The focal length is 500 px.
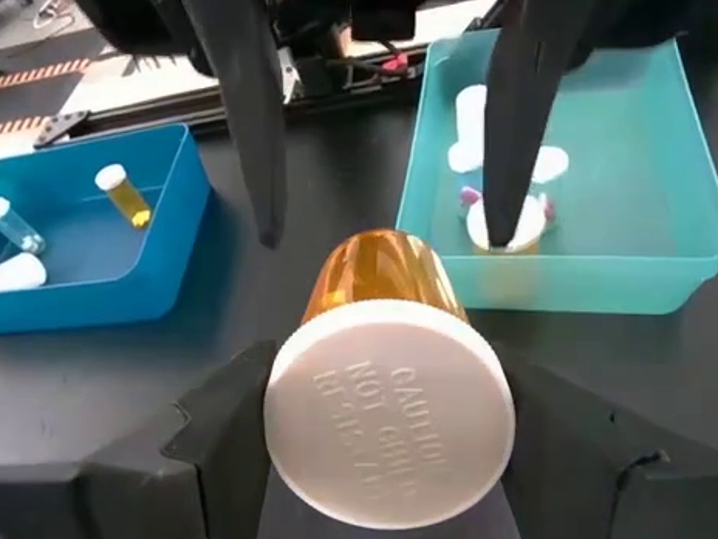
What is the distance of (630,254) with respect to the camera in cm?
35.6

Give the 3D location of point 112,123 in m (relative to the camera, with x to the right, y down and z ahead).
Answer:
(-0.314, -0.185, 0.618)

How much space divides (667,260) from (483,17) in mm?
308

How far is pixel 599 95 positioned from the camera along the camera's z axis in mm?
457

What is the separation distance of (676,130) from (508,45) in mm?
296

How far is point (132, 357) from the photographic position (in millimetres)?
398

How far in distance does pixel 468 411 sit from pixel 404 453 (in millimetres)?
14

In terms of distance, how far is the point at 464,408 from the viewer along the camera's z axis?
8.8cm

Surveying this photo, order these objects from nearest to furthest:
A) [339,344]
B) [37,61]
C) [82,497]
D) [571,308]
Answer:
[82,497] < [339,344] < [571,308] < [37,61]

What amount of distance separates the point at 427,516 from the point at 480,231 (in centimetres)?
24.0

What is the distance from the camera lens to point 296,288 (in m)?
0.40

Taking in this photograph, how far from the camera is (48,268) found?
48.4cm

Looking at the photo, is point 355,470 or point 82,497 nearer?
point 82,497

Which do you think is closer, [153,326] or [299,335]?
[299,335]

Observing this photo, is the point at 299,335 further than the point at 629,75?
No

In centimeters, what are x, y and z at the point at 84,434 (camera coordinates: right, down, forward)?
(-20.7, 12.4, 36.3)

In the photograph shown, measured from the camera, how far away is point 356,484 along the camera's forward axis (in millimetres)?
94

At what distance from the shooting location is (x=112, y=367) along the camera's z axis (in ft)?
1.30

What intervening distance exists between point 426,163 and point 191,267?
224 millimetres

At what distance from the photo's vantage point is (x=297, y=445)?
0.302 ft

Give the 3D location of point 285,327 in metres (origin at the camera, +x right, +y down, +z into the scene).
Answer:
(-0.057, 0.045, 0.383)

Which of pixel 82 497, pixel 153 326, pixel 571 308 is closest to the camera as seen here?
pixel 82 497

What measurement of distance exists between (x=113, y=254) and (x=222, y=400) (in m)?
0.46
